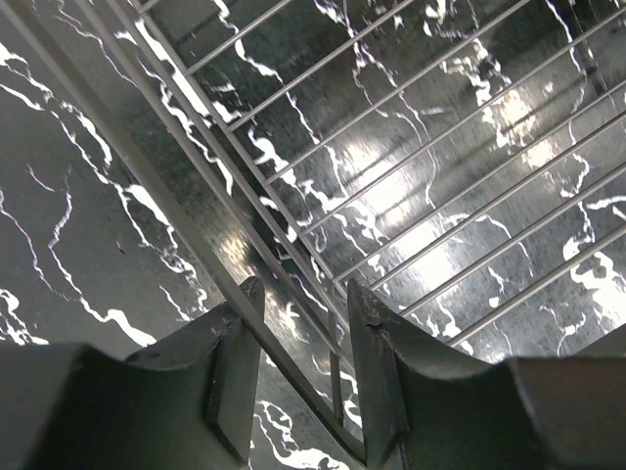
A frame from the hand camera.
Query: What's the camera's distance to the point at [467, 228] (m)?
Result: I'd say 0.222 m.
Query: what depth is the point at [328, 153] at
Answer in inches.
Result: Close to 8.1 in.
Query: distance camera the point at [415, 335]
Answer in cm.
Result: Around 9.1 cm.
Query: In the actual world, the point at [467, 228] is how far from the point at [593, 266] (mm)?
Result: Somewhere around 88 mm.
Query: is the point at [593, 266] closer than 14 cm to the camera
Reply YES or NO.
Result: NO
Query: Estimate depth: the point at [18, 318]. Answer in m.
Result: It's 0.213 m away.
